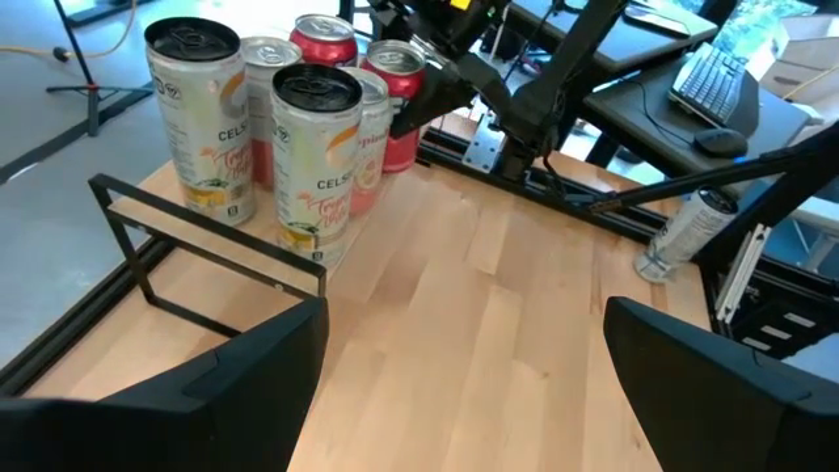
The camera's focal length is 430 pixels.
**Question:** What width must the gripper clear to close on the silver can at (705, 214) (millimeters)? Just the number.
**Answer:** 56

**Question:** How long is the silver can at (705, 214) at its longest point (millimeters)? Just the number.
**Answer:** 159

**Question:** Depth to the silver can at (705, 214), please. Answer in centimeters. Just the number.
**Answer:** 54.7

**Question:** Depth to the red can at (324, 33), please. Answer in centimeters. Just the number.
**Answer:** 34.8

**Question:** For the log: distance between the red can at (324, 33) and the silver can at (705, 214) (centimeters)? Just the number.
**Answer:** 51.0

